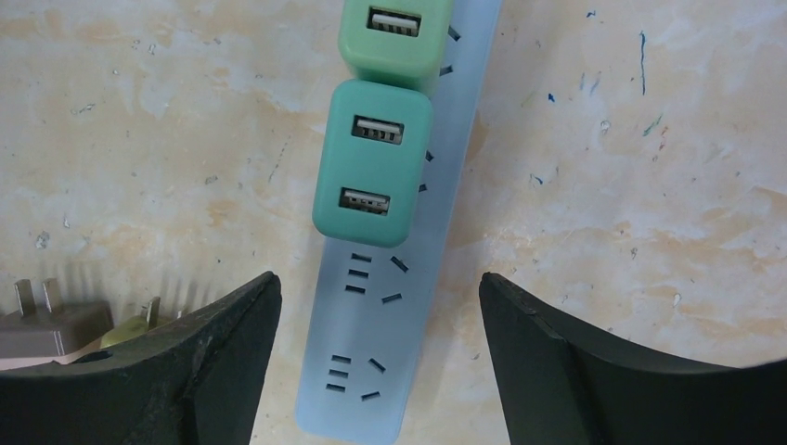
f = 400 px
Prompt: If the teal two-port plug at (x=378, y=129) and the power strip were towed in a line straight toward the camera, would the power strip be in front?
Response: No.

Prompt: If someone denied that the power strip is nearer the camera than the teal two-port plug, would they be wrong or right?
Response: Right.

